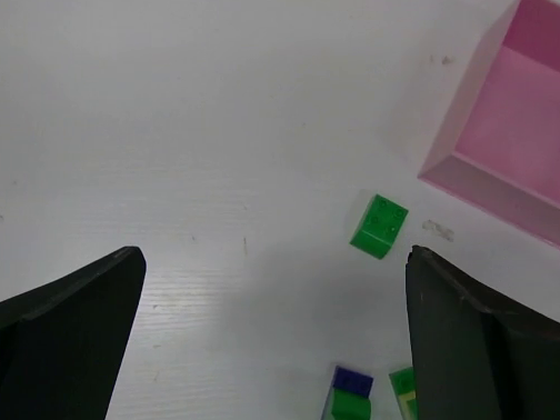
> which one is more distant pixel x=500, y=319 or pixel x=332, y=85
pixel x=332, y=85
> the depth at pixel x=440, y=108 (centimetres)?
41.7 cm
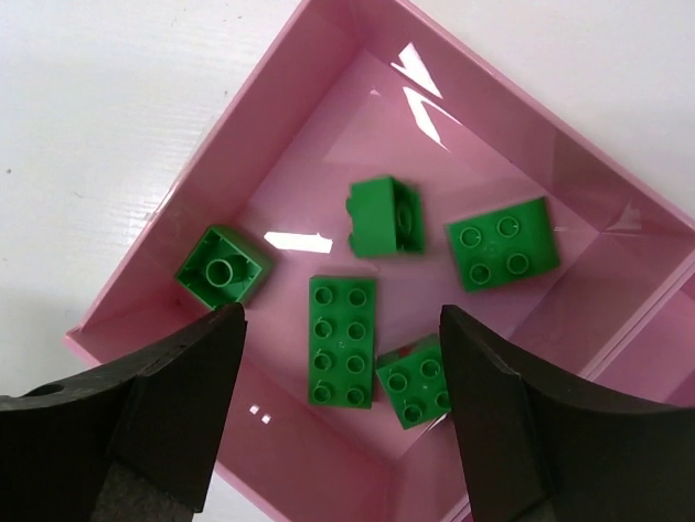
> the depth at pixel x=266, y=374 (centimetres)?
22.3 cm
